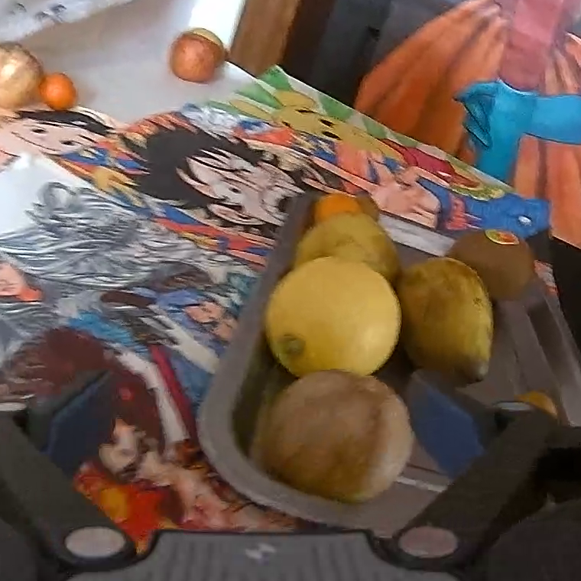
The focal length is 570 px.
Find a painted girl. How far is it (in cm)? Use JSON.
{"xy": [496, 73], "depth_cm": 86.0}
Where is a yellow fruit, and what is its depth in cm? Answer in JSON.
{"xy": [331, 315], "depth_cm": 21.7}
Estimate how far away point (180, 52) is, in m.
0.646
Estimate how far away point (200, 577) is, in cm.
5.2
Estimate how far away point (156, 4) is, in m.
0.650
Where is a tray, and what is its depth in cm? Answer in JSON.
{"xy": [534, 352], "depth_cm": 31.8}
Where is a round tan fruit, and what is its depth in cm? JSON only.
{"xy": [335, 432], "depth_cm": 17.2}
